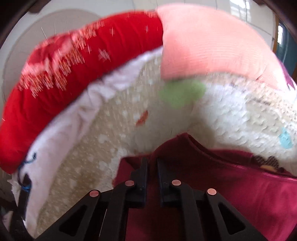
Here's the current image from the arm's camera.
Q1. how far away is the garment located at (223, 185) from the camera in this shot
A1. ~11.0 cm

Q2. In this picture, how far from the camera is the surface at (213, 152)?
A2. ~13.5 cm

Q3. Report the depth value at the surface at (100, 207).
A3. ~6.1 cm

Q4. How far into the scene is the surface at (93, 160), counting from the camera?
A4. ~16.5 cm

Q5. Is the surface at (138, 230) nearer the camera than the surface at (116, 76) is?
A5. yep

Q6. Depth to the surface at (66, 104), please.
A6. ~24.8 cm

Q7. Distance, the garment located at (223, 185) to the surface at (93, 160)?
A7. ~19.1 cm

